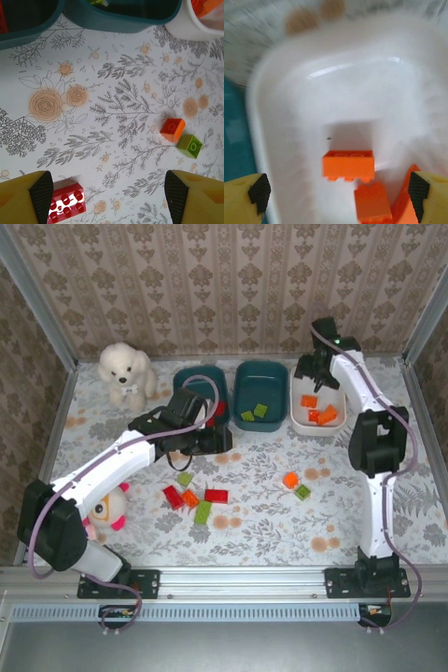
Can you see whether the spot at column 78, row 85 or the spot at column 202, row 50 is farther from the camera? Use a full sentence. Of the spot at column 78, row 85 and the spot at column 202, row 50, the one with the larger depth is the spot at column 202, row 50.
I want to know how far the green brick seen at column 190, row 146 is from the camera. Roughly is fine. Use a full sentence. In camera coordinates, the green brick seen at column 190, row 146 has a depth of 0.32 m.
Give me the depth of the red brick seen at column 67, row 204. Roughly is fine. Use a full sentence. Looking through the camera, the red brick seen at column 67, row 204 is about 0.22 m away.
